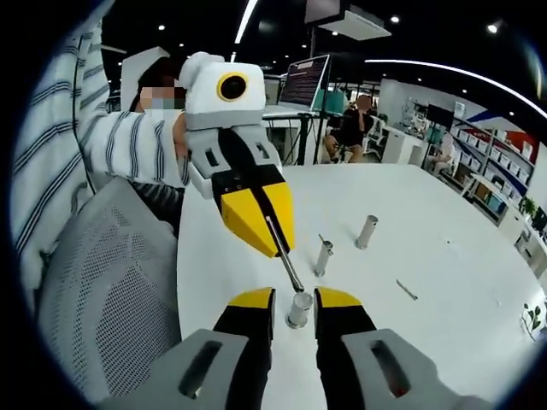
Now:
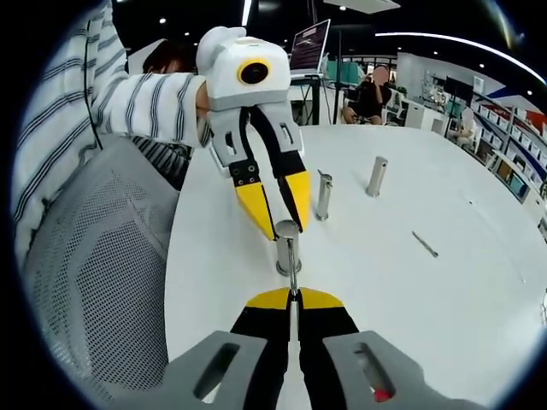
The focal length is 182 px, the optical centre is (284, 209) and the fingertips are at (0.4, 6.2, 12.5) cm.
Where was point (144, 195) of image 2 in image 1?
[144, 243]
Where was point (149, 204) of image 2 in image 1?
[149, 254]
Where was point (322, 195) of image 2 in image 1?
[322, 257]
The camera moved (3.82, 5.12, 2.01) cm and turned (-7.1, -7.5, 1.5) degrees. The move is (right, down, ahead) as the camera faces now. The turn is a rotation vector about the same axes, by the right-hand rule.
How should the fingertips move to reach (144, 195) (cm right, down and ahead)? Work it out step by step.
Same point in image 1: (144, 243)
Lens distortion: too large to triangulate
Estimated depth: about 22.3 cm
Right of the camera: about -22.4 cm
Down from the camera: about -2.2 cm
Offset = (right, down, depth) - fingertips = (-22.4, -2.2, 22.3) - (0.4, 6.2, 12.5) = (-22.8, -8.4, 9.8) cm
Is that point where the fingertips would close? no
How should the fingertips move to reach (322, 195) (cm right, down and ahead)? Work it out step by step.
Same point in image 1: (322, 257)
Lens distortion: too large to triangulate
Estimated depth: about 21.1 cm
Right of the camera = (x - centre x) * depth / focal length = (322 - 284) * 21.1 / 182 = 4.4 cm
Down from the camera = (y - centre y) * depth / focal length = (195 - 209) * 21.1 / 182 = -1.6 cm
Offset = (right, down, depth) - fingertips = (4.4, -1.6, 21.1) - (0.4, 6.2, 12.5) = (4.0, -7.8, 8.6) cm
Is that point where the fingertips would close? no
